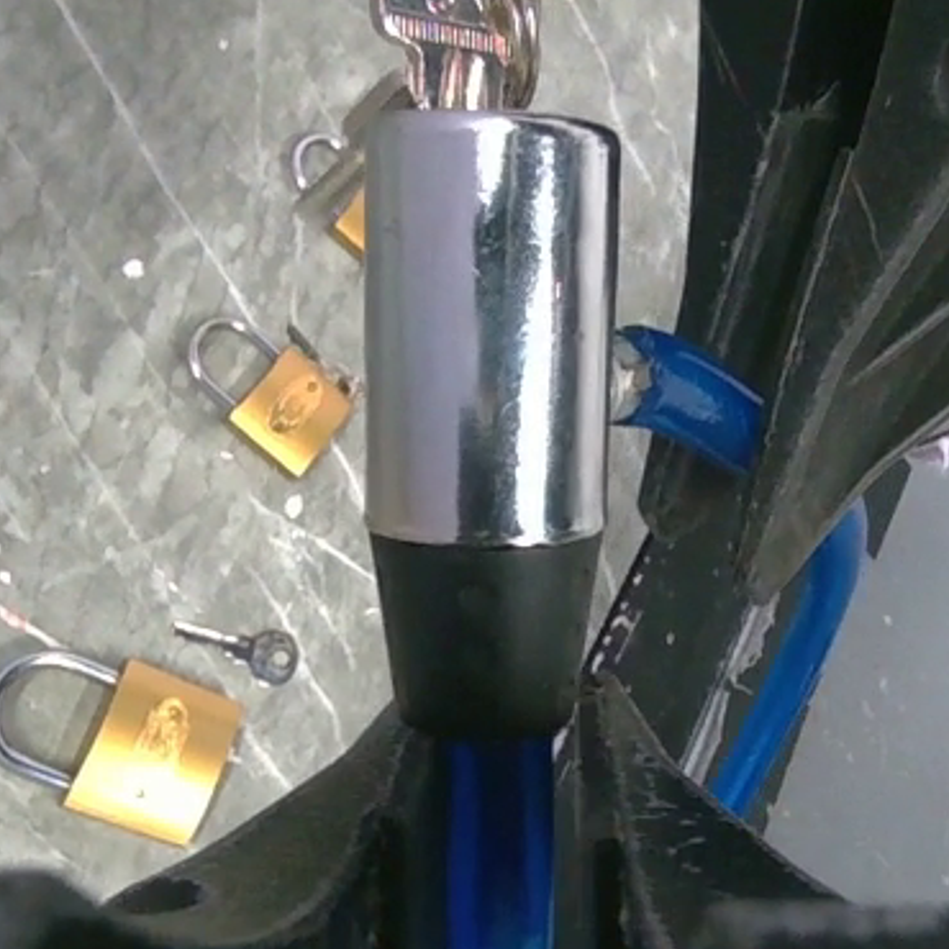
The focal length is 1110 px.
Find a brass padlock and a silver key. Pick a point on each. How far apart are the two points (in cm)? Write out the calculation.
Brass padlock: pixel (291, 411), depth ≈ 38.4 cm
Silver key: pixel (473, 75), depth ≈ 11.1 cm
Difference across the image ≈ 8.7 cm
Depth difference = 38.4 - 11.1 = 27.3 cm
Distance = sqrt(difference across the image^2 + depth difference^2) = sqrt(8.7^2 + 27.3^2) = 28.7 cm
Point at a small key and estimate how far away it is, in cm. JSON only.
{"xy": [268, 652], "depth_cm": 37.7}
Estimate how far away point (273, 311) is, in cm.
39.8
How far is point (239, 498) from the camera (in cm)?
38.0
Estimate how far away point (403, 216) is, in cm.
11.1
